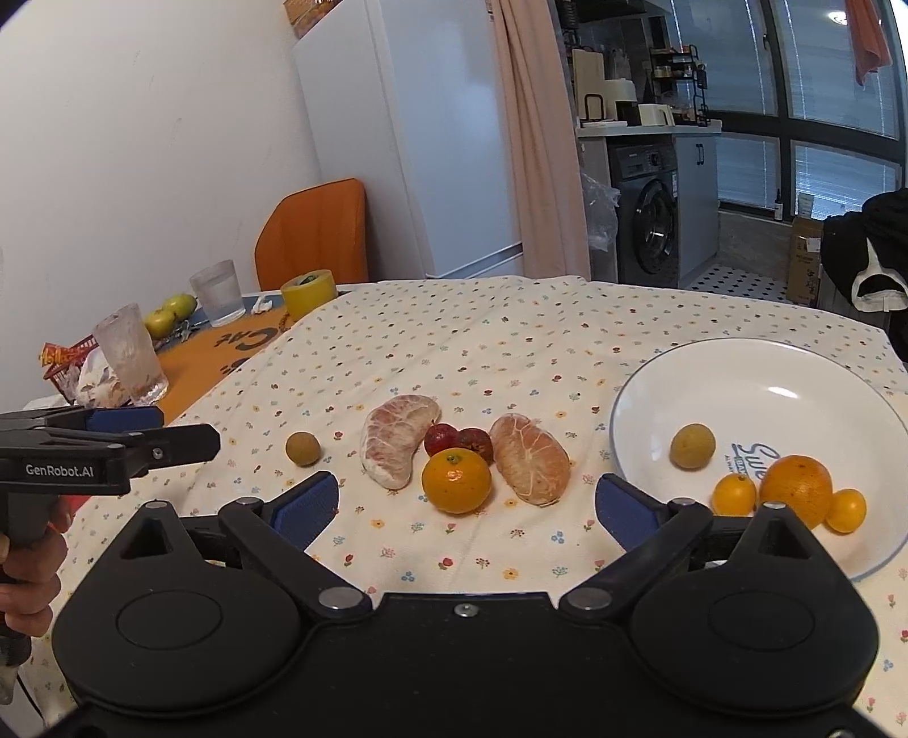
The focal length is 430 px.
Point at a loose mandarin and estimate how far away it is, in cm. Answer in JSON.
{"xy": [457, 480], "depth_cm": 22.6}
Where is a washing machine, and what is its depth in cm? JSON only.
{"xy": [652, 222], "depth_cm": 163.4}
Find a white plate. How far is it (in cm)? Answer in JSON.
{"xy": [795, 369], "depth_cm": 23.6}
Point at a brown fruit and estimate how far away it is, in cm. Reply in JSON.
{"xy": [692, 446], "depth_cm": 21.3}
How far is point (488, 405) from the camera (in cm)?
32.3
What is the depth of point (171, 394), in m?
0.453
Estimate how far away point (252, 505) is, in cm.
8.6
